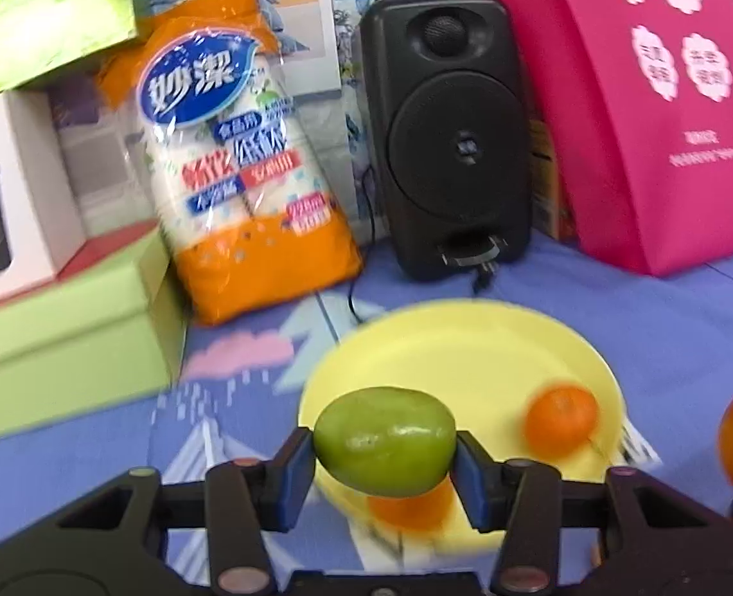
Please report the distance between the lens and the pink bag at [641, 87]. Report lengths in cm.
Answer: 31.9
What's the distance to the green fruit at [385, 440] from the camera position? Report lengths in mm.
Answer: 133
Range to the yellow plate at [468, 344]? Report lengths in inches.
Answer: 12.5
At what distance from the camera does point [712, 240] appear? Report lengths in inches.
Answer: 14.0
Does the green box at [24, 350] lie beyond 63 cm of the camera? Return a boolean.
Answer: False
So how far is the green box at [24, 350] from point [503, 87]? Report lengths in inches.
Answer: 15.6
